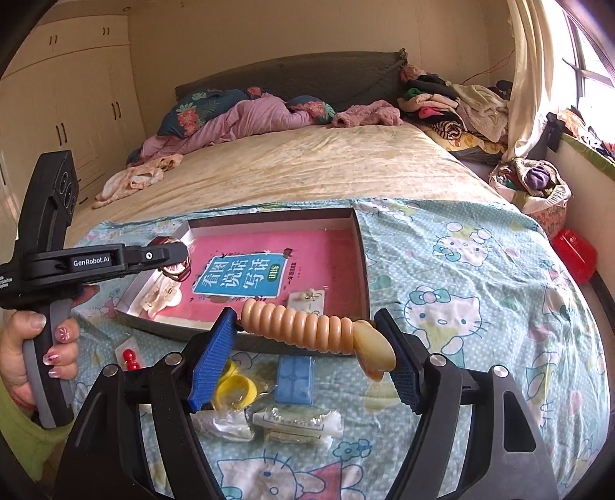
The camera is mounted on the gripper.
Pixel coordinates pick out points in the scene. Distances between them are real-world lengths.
### Give me the direct distance from the point at (187, 115) to the point at (455, 139).
1653 mm

### Check which of the point at (392, 413) and the point at (455, 139) is farther from the camera.
the point at (455, 139)

### Please determine how far apart the point at (160, 245) and the point at (267, 167) are.
607 mm

### How far is the point at (426, 97) from me, looking through this camera?
1126 mm

### Next: the point at (160, 245) or the point at (135, 320), which is closer to the camera?
the point at (160, 245)

